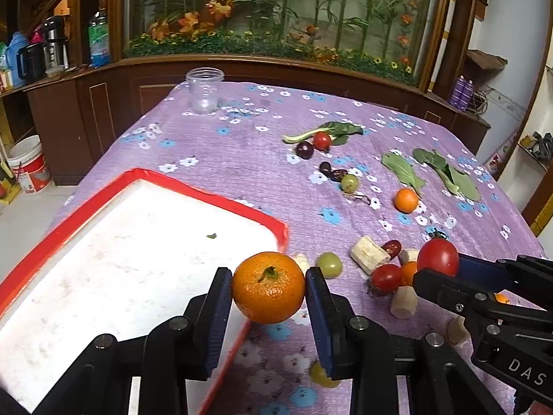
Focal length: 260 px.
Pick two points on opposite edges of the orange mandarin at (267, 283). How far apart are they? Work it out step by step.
Real size ≈ 3.4 cm
Opposite edges: (266, 251), (270, 324)
Apparent size = √((270 − 266)² + (324 − 251)²) = 73 px
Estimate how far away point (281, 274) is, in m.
0.108
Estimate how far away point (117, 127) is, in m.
1.291
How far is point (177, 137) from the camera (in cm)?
41.1
